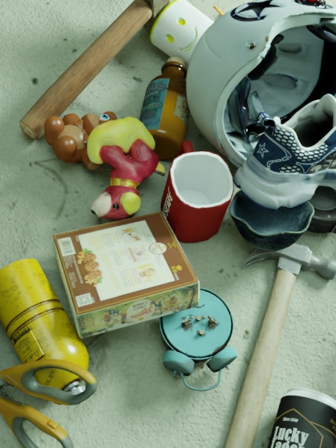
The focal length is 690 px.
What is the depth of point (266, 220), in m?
0.86
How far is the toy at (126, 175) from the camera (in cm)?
89.8
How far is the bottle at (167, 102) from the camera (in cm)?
98.0
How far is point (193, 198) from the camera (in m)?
0.86
